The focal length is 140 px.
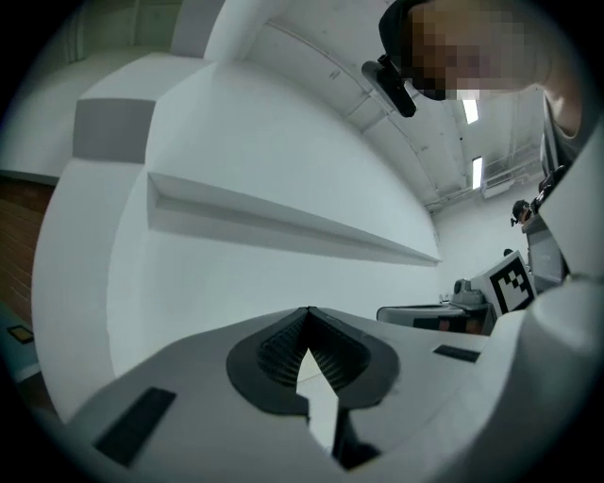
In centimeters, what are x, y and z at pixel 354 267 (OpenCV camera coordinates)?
(35.8, 19.0, 95.2)

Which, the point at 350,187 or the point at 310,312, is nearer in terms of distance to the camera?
the point at 310,312

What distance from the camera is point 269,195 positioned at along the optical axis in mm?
533

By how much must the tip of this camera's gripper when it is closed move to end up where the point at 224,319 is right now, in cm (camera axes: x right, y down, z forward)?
(-30.9, 24.8, 35.0)

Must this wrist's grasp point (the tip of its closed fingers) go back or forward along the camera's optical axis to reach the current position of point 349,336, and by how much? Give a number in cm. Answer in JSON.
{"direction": "back", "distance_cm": 4.6}

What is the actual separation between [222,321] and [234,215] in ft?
1.42

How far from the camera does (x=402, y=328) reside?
63 mm

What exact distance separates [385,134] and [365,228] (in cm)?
189.9

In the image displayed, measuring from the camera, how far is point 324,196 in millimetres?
727

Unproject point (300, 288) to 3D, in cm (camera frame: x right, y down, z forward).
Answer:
(-1.3, 23.6, 67.8)

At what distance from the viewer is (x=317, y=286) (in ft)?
2.42

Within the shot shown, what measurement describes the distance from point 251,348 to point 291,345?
0.04 m

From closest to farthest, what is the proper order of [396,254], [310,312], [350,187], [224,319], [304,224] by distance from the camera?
[310,312], [224,319], [304,224], [350,187], [396,254]

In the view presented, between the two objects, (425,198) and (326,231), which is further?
(425,198)

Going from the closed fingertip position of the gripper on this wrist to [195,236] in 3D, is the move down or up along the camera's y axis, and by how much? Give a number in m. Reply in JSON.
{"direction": "up", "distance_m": 0.069}

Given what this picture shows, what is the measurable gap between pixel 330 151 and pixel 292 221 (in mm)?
651

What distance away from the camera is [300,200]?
62.1cm

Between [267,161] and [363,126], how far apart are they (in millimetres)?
1914

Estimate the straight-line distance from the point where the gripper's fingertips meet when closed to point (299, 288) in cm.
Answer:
59.4

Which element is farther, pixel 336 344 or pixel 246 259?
pixel 246 259

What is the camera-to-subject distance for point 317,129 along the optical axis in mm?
930

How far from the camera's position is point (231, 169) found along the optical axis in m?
0.47

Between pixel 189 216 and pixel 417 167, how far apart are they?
3.55m

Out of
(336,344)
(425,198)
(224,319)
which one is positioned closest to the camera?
(336,344)

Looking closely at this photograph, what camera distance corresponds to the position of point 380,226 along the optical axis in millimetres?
1047

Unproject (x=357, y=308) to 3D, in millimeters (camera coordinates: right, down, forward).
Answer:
(365, 459, 873)

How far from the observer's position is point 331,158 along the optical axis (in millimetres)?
906
